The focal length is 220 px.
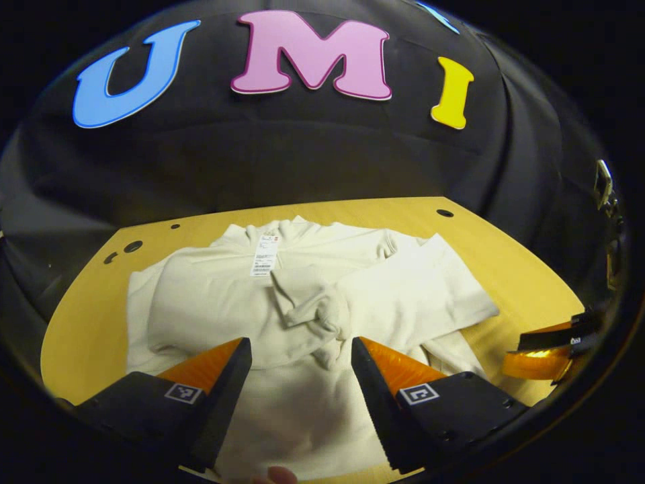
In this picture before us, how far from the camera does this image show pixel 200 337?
0.19 m

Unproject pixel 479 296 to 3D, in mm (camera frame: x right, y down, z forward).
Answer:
(217, 82, 228)

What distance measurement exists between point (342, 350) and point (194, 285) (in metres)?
0.22

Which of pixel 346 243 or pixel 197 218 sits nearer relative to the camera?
pixel 346 243

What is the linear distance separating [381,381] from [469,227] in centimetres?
54.7

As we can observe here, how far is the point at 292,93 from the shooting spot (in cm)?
34.0

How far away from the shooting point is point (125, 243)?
380 mm

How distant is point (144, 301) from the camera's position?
22.1 cm

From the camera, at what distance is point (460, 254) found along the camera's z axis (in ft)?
1.20

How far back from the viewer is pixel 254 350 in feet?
0.59

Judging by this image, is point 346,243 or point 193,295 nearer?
point 193,295

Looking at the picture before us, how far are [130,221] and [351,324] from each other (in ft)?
2.03

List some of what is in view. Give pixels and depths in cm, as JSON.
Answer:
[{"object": "bunched cuff", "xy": [314, 312], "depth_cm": 19.7}]

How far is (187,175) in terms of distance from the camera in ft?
1.30

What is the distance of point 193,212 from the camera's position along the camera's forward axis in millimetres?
478

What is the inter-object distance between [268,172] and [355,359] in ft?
1.50

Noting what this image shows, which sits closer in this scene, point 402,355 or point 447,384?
point 447,384

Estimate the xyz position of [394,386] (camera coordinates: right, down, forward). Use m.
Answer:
(0.035, 0.075, 0.074)
